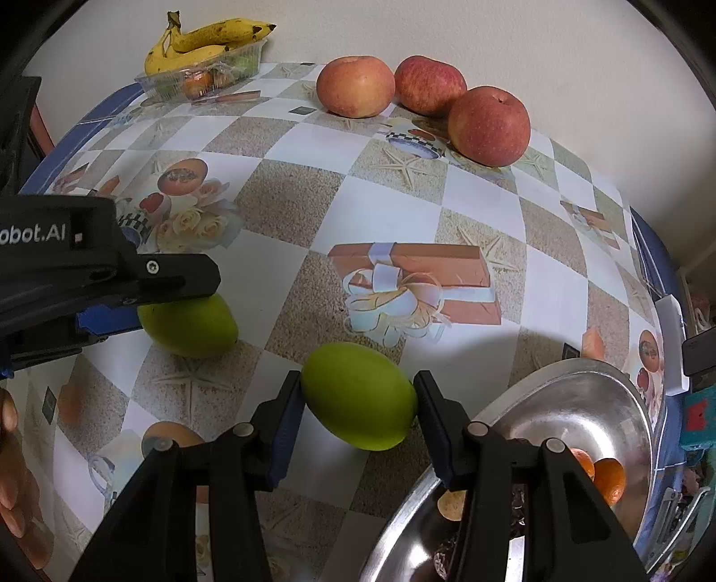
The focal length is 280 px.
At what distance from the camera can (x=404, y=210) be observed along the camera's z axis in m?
0.167

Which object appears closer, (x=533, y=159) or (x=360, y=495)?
(x=360, y=495)

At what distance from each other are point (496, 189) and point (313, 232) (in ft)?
0.512

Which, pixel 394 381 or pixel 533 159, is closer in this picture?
pixel 394 381

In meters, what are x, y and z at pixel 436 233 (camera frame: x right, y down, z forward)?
(0.050, -0.047, 0.163)

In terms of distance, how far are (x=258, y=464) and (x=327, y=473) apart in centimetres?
5.9

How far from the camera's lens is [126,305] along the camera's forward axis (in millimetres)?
72

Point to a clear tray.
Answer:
(210, 73)

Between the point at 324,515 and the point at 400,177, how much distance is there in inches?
8.41

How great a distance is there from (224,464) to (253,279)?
0.352ft

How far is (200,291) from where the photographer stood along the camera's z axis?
0.102 m

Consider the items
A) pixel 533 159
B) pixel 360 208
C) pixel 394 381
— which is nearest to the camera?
pixel 394 381

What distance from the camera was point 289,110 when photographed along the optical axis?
21.7 centimetres

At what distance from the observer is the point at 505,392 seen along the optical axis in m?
0.104

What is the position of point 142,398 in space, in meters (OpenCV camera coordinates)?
(-0.122, 0.051, 0.114)

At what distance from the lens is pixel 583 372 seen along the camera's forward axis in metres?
0.109

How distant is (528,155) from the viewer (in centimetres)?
23.5

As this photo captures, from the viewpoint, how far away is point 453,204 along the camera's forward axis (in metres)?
0.174

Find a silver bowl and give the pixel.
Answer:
(594,403)
